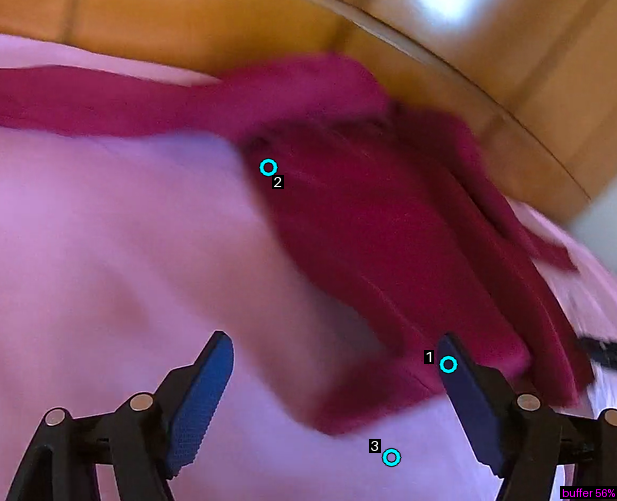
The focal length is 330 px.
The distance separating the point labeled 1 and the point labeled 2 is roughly 23.0 centimeters.
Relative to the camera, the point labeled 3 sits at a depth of 16.0 centimeters.
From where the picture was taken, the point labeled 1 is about 9.4 centimeters away.
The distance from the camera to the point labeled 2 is 28.0 centimeters.
